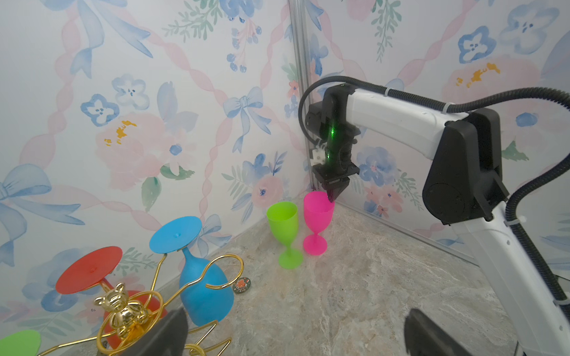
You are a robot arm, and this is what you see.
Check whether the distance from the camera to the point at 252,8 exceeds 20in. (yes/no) yes
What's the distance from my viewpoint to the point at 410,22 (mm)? 530mm
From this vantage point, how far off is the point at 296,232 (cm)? 60cm
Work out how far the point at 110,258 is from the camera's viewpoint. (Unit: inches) 13in
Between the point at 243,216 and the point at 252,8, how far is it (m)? 0.60m
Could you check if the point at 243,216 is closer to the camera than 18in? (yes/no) no
